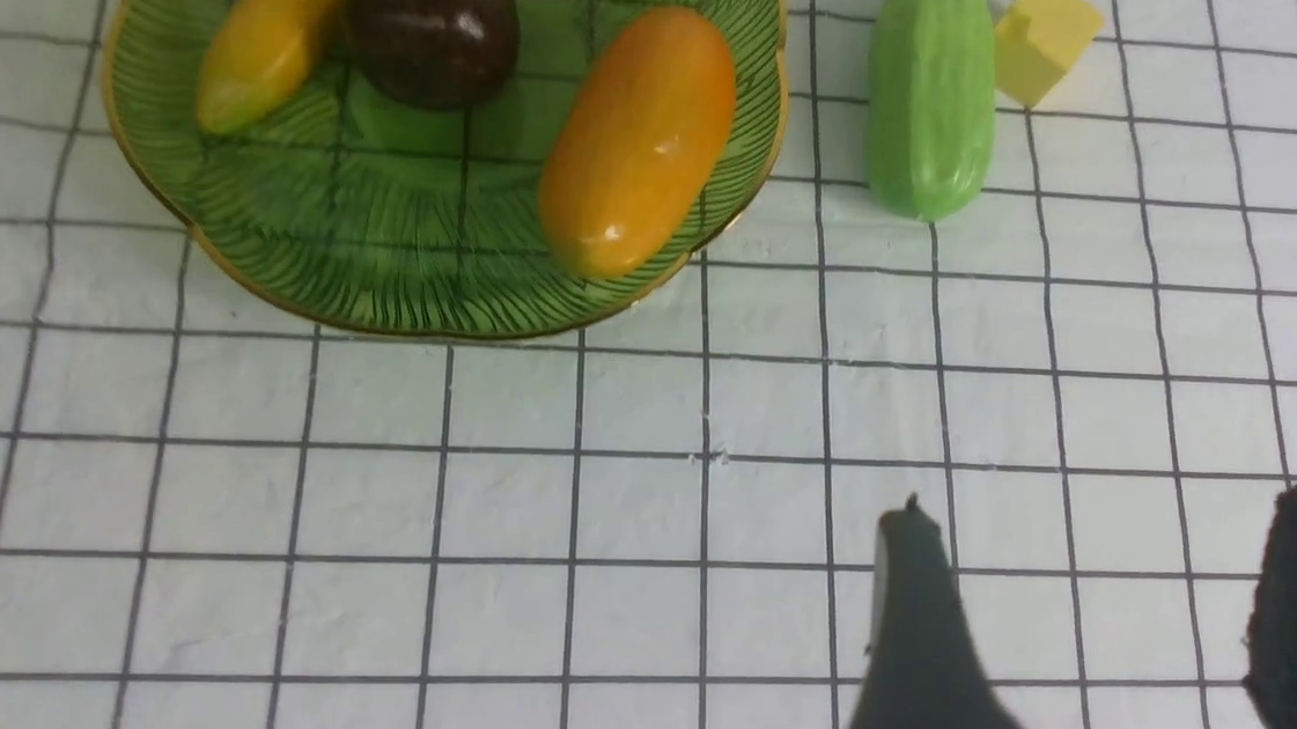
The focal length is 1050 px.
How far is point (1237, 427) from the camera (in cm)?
43.5
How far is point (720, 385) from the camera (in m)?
0.410
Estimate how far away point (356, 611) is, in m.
0.368
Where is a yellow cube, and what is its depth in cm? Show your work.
Location: (1041, 36)
Edges: (1002, 14), (1073, 67)
Span in the image = √((1073 − 1002)² + (67 − 14)²) = 89 px
True span ≈ 3.8 cm
Distance from the camera = focal length × true span ÷ span in the image = 1050 × 3.8 ÷ 89 = 44.8 cm
